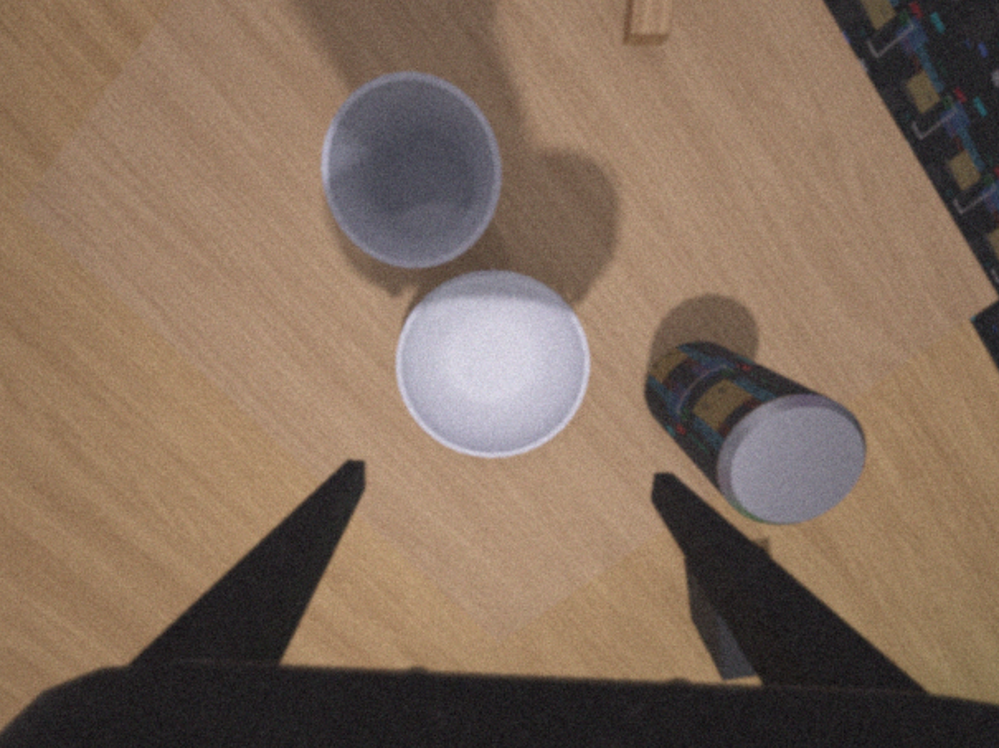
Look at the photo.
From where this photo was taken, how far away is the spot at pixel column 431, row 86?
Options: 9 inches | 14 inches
9 inches
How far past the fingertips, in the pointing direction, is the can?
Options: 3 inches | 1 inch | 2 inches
2 inches
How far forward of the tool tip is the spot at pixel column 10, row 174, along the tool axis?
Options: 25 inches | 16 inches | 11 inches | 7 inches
7 inches
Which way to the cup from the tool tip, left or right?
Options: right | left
left
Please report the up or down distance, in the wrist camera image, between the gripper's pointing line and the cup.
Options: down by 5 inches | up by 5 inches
up by 5 inches
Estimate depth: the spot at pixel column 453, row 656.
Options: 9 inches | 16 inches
16 inches
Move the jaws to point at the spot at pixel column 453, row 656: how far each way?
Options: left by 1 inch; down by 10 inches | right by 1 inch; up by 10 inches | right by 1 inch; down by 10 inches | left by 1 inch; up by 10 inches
left by 1 inch; down by 10 inches
